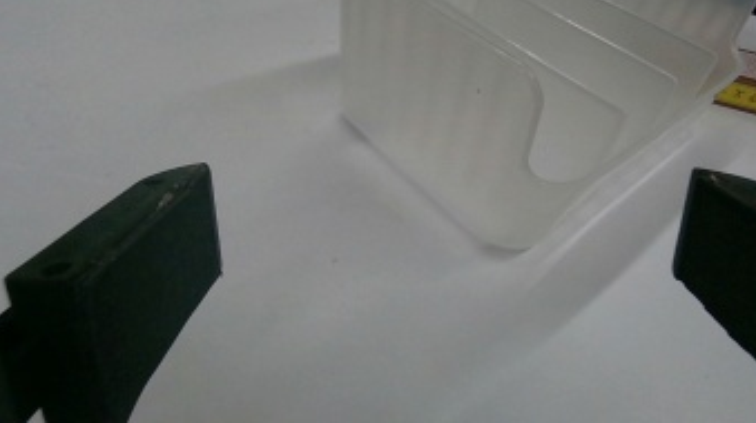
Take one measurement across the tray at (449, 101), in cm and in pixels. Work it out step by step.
Actual size ≈ 22.0 cm
Edges: (343, 87), (733, 79)
Size in the image = sqrt((733 - 343)^2 + (87 - 79)^2) = 390 px
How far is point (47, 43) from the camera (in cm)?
29.0
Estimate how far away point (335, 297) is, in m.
0.188
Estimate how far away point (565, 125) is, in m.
0.234
